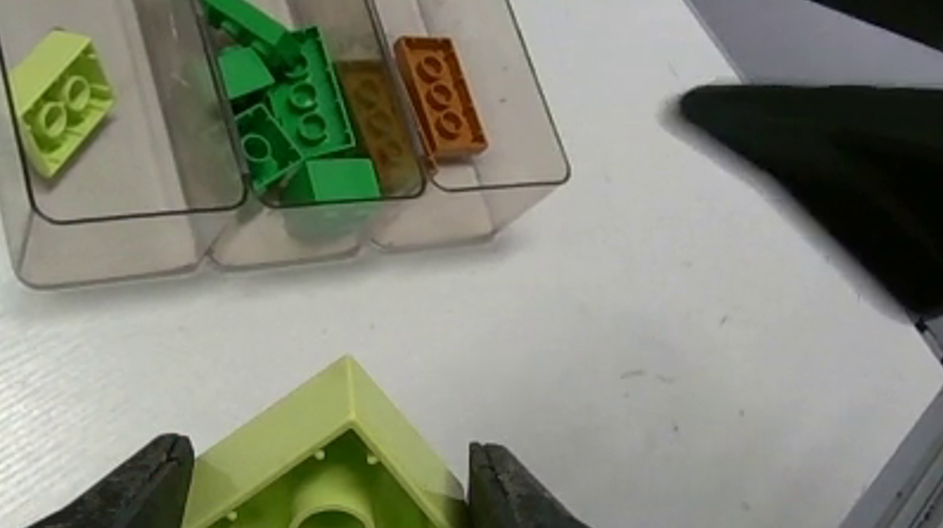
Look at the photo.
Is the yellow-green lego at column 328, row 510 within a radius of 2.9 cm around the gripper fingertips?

Yes

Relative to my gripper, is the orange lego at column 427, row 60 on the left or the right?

Right

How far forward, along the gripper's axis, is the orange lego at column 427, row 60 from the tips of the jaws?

33.5 cm

